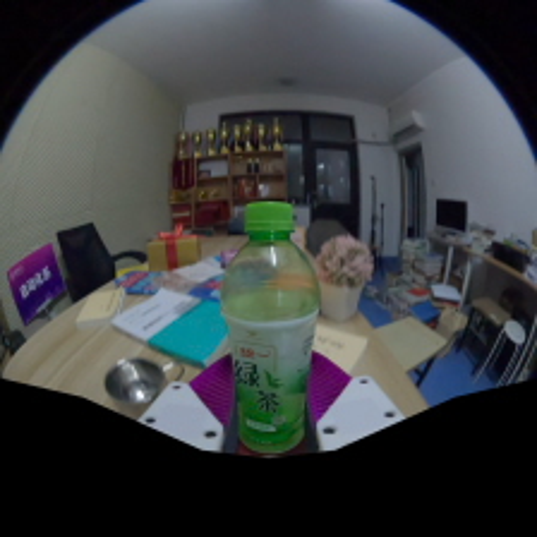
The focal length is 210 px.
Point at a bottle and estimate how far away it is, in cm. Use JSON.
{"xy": [272, 336], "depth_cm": 9.2}
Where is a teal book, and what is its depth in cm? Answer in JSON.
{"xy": [192, 332], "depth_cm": 30.1}
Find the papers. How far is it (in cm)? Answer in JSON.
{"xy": [149, 312], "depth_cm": 35.1}
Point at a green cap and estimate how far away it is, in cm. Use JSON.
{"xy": [272, 219], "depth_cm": 9.8}
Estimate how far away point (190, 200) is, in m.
2.774
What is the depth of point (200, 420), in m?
0.064
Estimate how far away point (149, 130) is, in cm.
184.9
